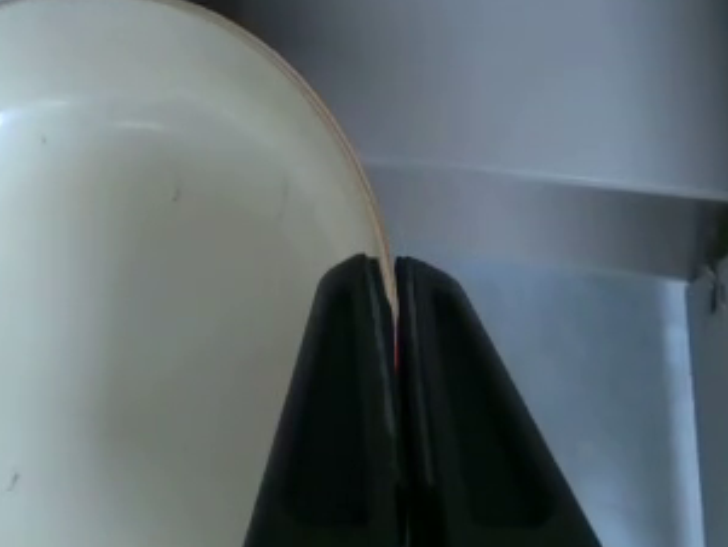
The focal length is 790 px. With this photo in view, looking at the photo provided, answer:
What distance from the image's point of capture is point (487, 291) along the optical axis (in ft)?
3.146

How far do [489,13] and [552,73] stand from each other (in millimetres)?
63

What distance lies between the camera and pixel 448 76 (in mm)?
551

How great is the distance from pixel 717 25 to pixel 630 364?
0.489 meters

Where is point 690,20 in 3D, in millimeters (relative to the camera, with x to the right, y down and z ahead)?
(212, -164, 529)

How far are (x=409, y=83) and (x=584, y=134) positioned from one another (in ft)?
0.402

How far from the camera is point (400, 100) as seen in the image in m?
0.555

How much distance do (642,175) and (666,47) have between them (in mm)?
88

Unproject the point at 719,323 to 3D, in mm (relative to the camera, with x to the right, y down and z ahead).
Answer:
(295, 42, 667)

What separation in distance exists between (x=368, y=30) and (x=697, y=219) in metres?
0.352

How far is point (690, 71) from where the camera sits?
0.521 m

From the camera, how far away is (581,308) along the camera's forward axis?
94.3 centimetres

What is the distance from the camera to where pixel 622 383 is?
0.927 meters

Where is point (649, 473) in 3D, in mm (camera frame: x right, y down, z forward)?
(328, 230, 913)

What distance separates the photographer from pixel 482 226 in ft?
2.525

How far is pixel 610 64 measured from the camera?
1.745 feet

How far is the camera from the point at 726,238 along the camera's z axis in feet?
2.295
